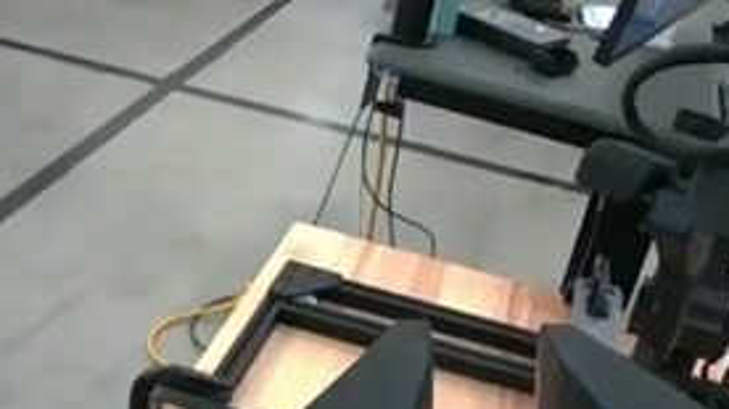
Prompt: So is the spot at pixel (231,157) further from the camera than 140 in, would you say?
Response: no

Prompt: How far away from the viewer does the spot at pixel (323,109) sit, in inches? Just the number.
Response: 126.5

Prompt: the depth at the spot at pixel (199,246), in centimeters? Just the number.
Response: 234.9

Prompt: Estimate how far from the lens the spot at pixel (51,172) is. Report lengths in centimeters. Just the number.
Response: 257.3

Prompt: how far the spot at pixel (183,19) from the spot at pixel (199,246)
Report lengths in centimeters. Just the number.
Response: 174.8

